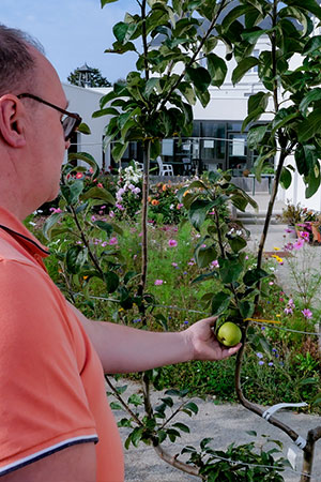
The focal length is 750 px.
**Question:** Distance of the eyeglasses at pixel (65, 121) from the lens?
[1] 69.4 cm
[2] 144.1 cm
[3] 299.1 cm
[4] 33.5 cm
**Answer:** [2]

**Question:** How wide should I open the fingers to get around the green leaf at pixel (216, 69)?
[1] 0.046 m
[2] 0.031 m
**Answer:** [1]

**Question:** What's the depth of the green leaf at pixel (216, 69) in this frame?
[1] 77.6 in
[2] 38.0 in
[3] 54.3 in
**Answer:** [1]

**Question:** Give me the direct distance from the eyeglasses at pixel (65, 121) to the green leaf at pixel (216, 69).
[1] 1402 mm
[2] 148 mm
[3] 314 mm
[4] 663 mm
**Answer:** [4]

